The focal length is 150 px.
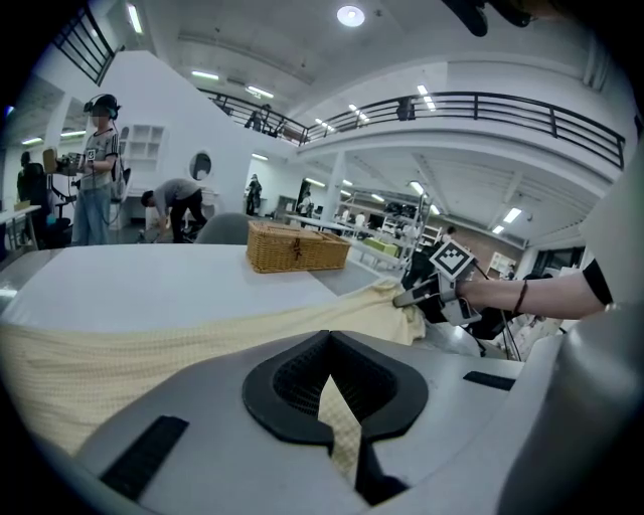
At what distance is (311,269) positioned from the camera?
1.437ft

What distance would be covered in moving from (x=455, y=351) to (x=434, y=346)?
0.201ft

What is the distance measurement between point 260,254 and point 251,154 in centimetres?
379.5

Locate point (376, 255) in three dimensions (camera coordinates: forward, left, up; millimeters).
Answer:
(3077, -1026, 4)

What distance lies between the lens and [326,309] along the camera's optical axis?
0.913 feet

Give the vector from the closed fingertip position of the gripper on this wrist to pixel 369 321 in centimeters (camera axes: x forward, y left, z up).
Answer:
(16.6, -7.4, -7.3)

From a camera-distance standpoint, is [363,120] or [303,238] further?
[363,120]

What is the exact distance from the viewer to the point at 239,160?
2776 millimetres

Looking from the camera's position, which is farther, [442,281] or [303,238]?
[303,238]

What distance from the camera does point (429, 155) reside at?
7.901 ft

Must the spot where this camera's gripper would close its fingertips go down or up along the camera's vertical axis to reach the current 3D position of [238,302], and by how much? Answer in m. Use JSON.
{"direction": "down", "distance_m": 0.027}

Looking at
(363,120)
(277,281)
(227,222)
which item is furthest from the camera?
(363,120)

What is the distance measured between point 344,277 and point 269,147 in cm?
549.1

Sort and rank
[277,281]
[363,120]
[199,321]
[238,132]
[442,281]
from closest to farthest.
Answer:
[199,321] → [442,281] → [277,281] → [238,132] → [363,120]

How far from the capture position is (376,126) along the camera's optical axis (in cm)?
232.0

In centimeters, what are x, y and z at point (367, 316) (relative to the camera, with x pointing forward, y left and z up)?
(28.6, -8.0, -12.0)

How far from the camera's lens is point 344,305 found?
0.973ft

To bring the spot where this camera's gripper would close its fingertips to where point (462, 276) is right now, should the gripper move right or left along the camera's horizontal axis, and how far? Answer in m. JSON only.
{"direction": "right", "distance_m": 0.252}

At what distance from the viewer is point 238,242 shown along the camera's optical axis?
650 mm

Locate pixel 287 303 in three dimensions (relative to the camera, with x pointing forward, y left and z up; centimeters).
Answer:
(27.7, 7.6, -9.0)

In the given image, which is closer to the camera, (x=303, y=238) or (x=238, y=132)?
(x=303, y=238)

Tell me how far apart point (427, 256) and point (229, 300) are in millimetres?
2352

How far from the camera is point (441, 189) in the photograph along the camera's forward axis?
12.118 ft

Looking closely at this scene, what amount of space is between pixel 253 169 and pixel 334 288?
598.5 cm

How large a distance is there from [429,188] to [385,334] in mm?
4950

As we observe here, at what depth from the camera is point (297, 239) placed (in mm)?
366

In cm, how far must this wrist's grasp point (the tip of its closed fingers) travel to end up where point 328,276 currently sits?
32.8
